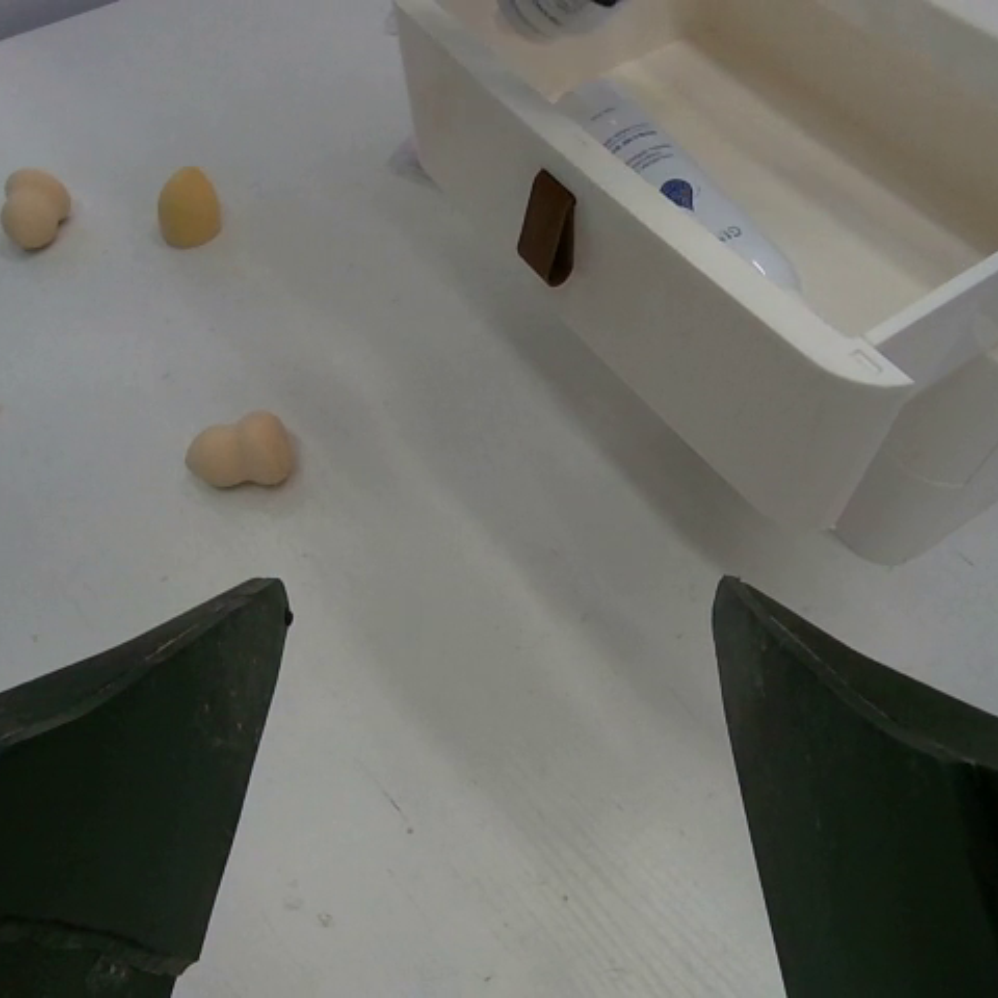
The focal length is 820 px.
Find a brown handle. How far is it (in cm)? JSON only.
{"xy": [547, 219], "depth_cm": 28.4}
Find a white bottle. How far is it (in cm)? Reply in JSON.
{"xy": [612, 119], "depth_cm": 30.8}
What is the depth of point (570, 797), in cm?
36.4
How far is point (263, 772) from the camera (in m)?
0.367
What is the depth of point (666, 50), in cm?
40.8
